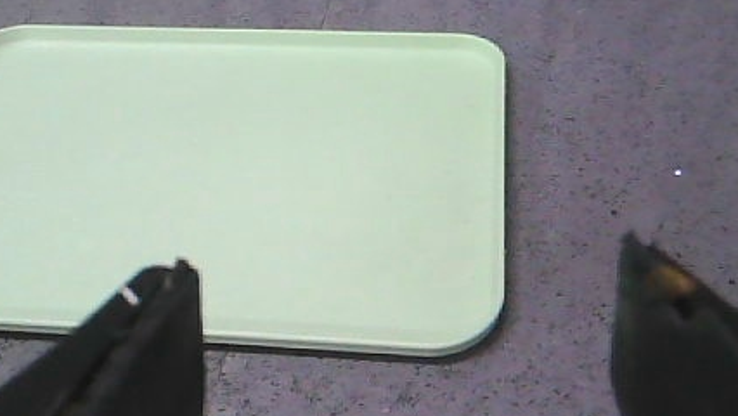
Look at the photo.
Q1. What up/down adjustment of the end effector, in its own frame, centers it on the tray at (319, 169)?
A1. 14.4 centimetres down

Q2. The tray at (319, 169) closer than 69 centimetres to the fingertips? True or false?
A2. True

